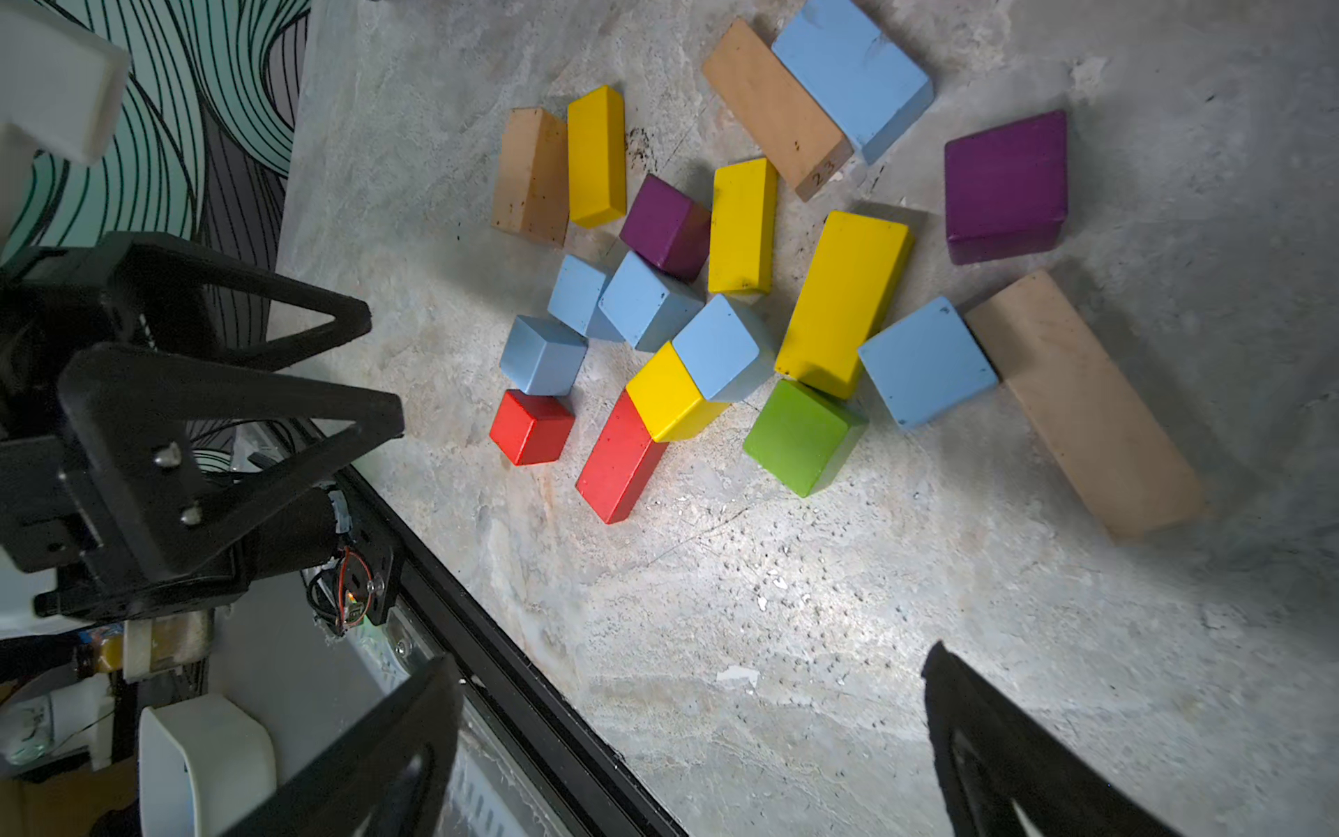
how wide the wooden brick at pixel [527, 193] is?

37 millimetres

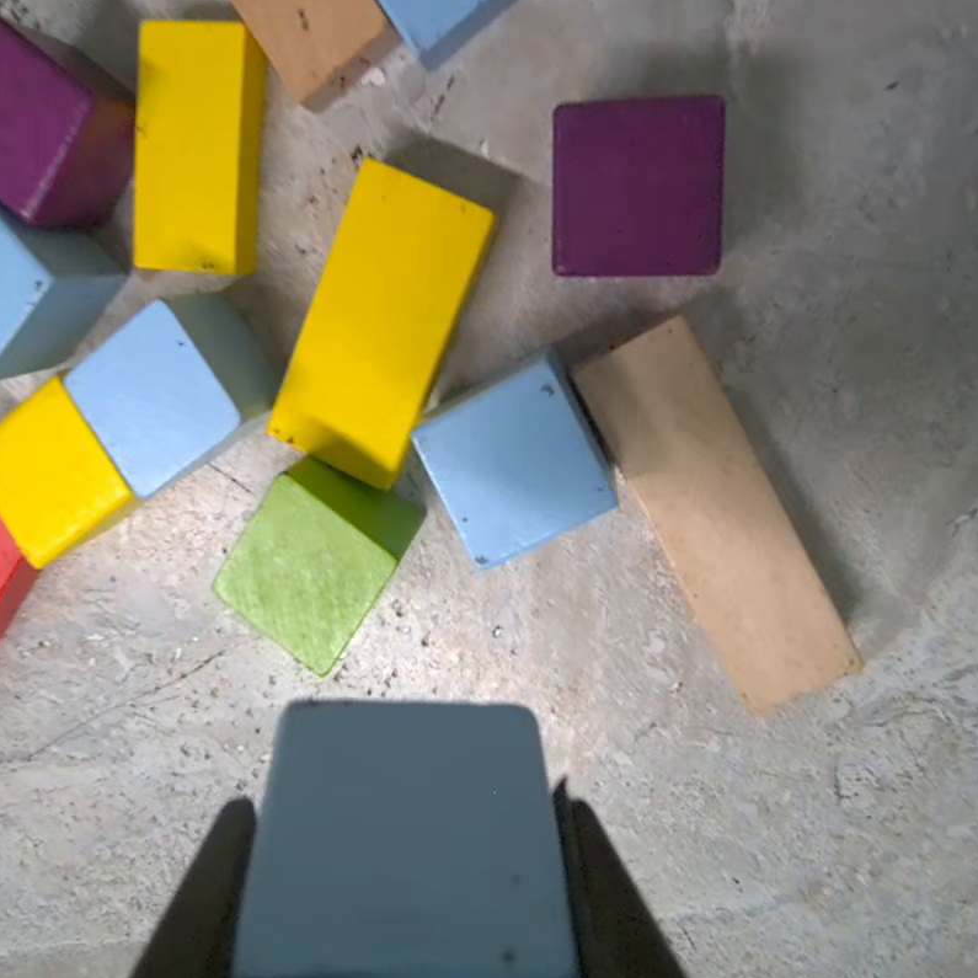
how wide the wooden block at pixel [655, 395] is?

24 millimetres

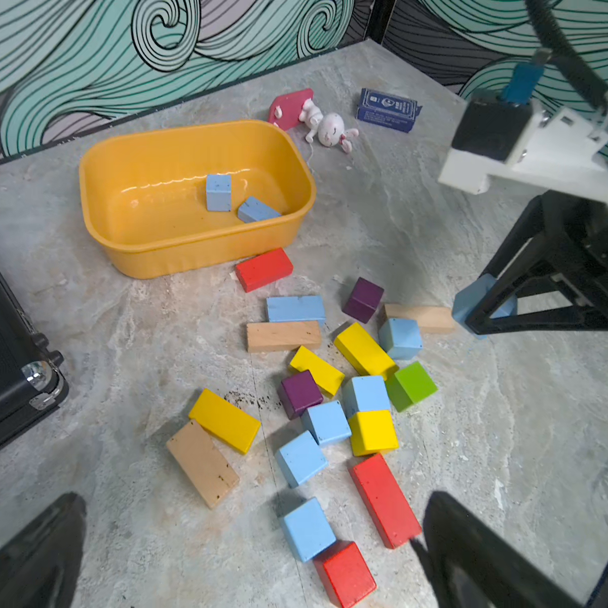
how wide the blue brick at pixel [326, 421] is?

34 millimetres

